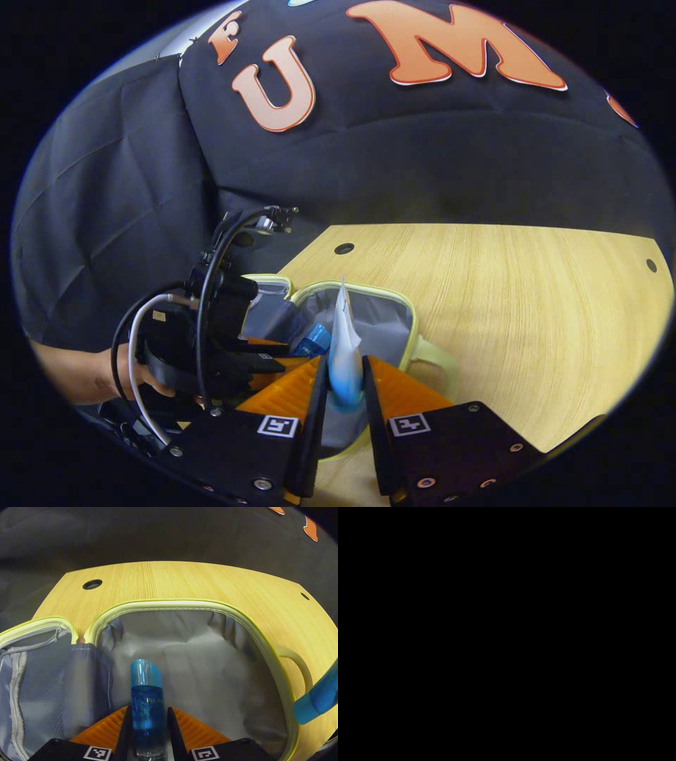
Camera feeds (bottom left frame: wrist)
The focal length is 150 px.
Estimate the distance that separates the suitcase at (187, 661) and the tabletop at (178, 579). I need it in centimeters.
30.0 cm.
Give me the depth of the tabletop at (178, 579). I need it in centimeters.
41.5 cm.
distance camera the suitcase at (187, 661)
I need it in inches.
8.6 in.
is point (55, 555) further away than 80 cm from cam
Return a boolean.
False
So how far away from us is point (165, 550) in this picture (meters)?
0.426 m.
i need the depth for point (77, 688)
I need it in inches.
4.6 in.
